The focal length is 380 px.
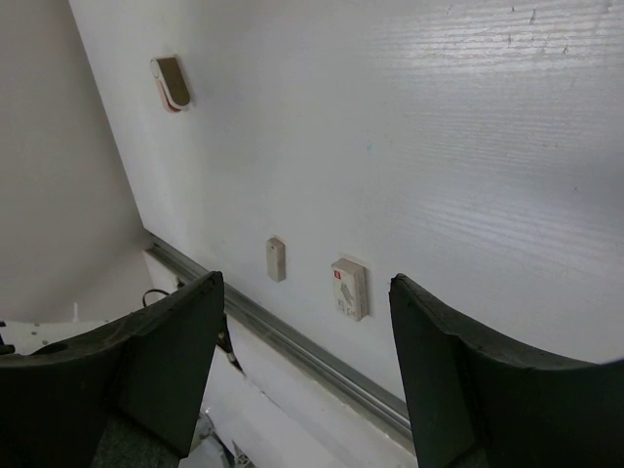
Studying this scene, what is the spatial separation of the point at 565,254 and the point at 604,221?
0.028 m

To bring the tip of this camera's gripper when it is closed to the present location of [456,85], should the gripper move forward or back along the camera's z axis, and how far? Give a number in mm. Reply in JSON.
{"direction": "forward", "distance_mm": 78}

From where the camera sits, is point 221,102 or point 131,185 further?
point 131,185

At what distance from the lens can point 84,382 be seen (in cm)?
6.2

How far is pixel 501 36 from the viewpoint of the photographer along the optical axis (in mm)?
199

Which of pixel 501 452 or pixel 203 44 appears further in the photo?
pixel 203 44

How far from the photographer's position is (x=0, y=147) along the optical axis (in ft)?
2.307

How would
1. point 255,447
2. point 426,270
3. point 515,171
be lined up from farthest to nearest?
point 255,447 → point 426,270 → point 515,171

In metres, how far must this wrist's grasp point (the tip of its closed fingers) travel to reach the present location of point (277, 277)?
0.318

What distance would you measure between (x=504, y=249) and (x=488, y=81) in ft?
0.337

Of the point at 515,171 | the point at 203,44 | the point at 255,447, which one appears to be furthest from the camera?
the point at 255,447

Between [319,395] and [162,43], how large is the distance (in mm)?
499

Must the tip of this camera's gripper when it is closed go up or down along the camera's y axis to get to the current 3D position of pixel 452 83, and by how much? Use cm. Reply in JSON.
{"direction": "up", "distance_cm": 10.8}

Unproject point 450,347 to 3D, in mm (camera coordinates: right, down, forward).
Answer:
(27, 24, 78)

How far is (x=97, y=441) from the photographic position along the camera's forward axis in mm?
69

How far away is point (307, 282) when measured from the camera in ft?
1.426

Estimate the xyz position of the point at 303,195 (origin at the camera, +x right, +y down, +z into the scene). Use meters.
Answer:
(-0.017, -0.035, 0.379)

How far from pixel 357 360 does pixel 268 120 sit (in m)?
0.271

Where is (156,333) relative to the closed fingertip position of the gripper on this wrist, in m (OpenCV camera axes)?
(-0.033, 0.005, -0.060)

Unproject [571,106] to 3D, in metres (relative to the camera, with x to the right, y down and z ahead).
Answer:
(0.125, -0.062, 0.188)

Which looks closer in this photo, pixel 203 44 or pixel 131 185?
pixel 203 44

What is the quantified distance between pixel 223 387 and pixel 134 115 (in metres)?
0.610

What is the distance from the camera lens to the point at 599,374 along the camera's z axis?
0.041 m

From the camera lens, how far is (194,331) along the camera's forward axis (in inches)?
4.50

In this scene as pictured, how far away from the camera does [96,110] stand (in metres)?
0.783

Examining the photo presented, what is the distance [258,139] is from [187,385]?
32.4cm

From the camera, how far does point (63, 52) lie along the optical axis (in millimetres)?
725
